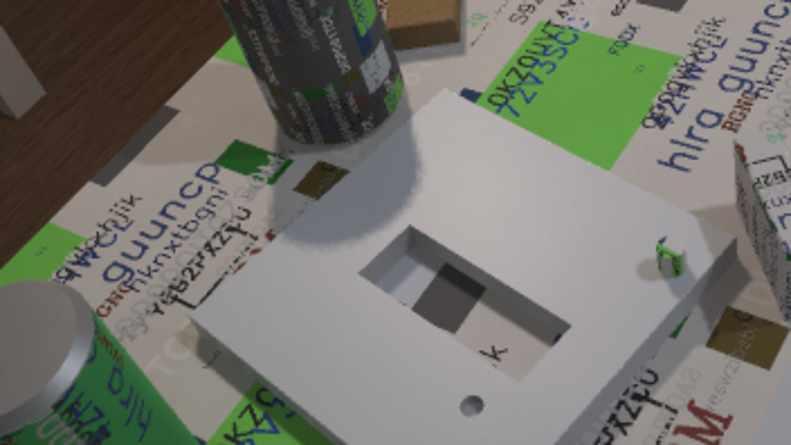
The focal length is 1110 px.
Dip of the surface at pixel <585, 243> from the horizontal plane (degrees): 0 deg
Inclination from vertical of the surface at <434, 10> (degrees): 89 deg
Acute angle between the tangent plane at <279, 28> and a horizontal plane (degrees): 90 deg
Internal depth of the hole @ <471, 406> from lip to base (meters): 0.006 metres
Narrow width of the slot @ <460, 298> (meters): 0.035 metres
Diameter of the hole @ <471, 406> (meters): 0.010 metres
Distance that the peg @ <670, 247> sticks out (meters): 0.014 metres
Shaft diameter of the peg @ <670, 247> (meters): 0.012 metres
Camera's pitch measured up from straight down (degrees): 43 deg
